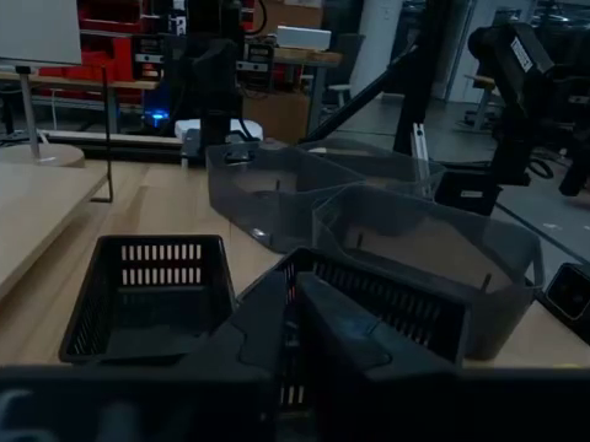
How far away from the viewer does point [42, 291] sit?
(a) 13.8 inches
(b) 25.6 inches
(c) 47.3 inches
(a)
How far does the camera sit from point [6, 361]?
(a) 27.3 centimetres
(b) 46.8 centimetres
(a)
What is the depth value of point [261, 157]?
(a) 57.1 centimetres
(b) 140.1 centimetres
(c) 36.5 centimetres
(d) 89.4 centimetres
(a)
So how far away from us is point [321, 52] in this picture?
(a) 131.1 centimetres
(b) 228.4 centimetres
(b)
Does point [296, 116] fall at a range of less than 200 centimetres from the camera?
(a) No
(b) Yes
(a)
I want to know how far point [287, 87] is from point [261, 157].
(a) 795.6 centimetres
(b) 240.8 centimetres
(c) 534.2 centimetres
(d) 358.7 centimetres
(b)
